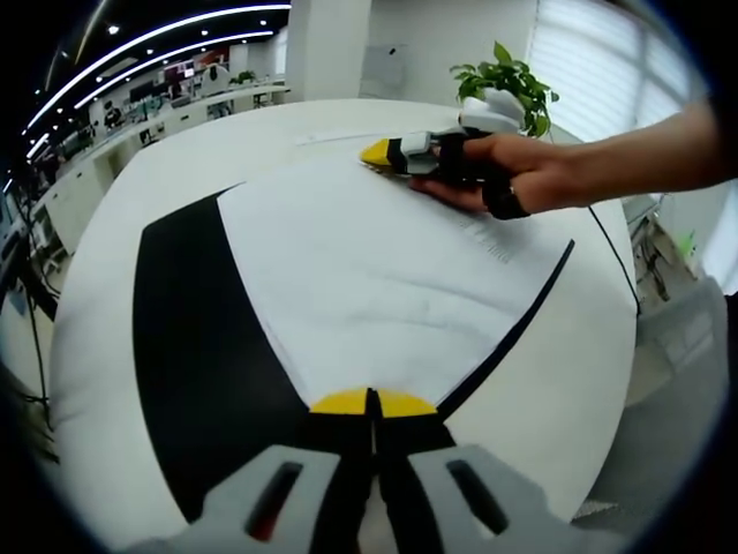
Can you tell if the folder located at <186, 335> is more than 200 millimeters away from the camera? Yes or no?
no
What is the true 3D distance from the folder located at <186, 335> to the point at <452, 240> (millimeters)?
228 millimeters
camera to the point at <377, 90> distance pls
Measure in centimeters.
266.0 centimeters
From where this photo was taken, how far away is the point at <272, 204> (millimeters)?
230 millimeters
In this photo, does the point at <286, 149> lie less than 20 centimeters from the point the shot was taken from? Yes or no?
no
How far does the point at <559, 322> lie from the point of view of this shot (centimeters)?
16.8 centimeters
